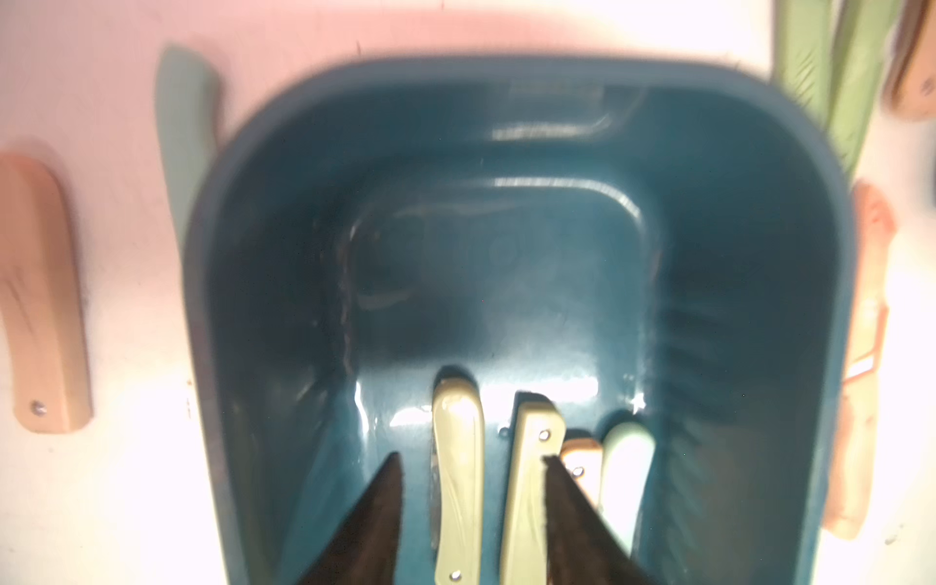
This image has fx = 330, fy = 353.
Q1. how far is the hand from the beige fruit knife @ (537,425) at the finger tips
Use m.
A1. roughly 0.056 m

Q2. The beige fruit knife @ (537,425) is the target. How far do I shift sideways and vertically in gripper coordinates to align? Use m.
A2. right 0.030 m; down 0.026 m

